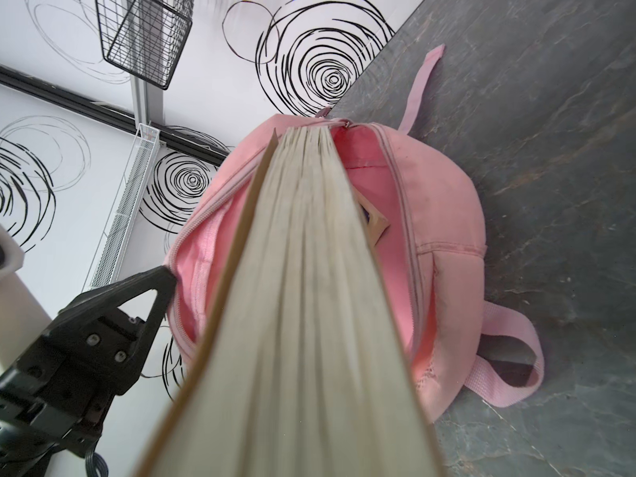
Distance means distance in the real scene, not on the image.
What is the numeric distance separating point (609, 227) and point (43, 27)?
3.092ft

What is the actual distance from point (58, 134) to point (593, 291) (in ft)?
3.414

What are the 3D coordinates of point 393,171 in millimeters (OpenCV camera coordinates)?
(55, -46, 203)

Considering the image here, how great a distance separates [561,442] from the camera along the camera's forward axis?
171 mm

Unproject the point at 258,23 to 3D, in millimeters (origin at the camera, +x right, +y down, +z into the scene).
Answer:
(-118, -391, 508)

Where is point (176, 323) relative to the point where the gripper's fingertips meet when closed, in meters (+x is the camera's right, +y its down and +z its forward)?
(-0.099, 0.010, 0.100)

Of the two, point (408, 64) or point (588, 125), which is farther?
point (408, 64)

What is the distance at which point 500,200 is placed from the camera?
0.775ft

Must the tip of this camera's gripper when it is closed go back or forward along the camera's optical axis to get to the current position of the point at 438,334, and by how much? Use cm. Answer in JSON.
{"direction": "forward", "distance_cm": 9.9}

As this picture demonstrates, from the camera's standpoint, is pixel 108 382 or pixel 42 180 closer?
pixel 108 382

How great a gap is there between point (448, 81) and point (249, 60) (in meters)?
0.447

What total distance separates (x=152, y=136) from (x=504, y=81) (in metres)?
0.782

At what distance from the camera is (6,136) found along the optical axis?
61.2 cm

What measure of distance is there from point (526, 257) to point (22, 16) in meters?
0.943

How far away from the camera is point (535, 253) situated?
0.673ft

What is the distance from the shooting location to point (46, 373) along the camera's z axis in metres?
0.147

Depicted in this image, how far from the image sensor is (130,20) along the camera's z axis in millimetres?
431

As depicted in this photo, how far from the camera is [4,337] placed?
0.149 metres

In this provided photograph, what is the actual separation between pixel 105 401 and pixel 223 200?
15.3 cm

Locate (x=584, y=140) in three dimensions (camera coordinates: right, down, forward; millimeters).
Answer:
(183, -63, 198)

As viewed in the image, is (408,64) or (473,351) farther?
(408,64)

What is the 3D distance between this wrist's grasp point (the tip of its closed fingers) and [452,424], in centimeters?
19.5

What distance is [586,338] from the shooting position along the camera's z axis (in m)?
0.173

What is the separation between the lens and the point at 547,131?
0.718ft

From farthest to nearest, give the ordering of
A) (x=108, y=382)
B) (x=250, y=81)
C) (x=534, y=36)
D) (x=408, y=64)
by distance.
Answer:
(x=250, y=81) > (x=408, y=64) > (x=534, y=36) > (x=108, y=382)

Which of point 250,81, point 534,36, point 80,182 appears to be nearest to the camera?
point 534,36

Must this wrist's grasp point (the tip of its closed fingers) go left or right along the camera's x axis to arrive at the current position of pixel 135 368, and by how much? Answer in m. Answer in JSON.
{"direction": "left", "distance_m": 0.124}
